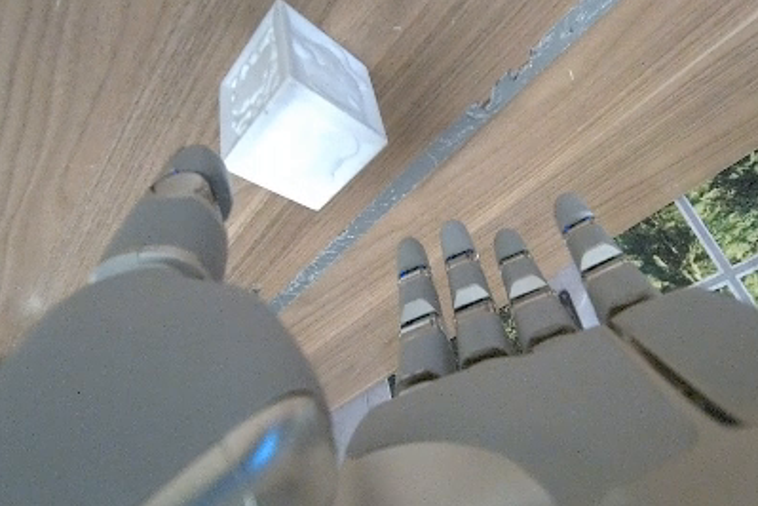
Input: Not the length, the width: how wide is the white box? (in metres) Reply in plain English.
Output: That'd be about 0.074 metres.
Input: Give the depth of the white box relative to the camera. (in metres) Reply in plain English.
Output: The depth is 0.181 metres.
